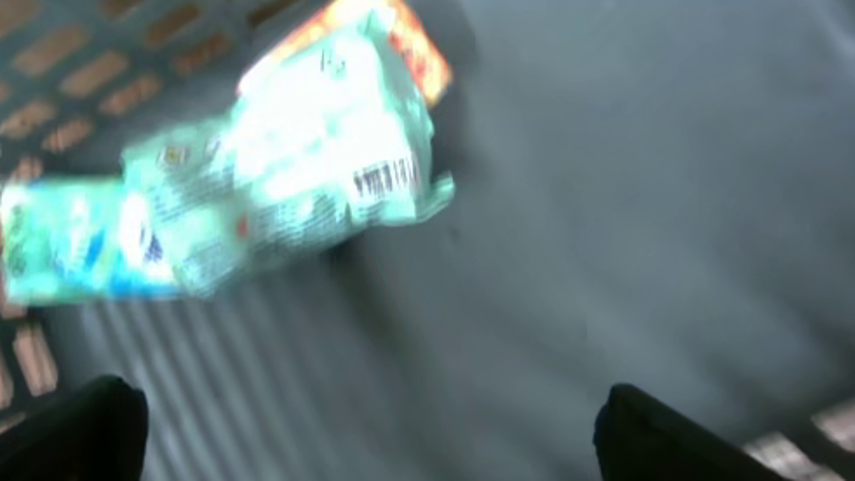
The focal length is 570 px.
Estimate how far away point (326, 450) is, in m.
0.238
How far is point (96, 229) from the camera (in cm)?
23.3
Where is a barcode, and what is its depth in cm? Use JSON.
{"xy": [385, 180], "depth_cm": 20.8}
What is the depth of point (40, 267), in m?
0.232
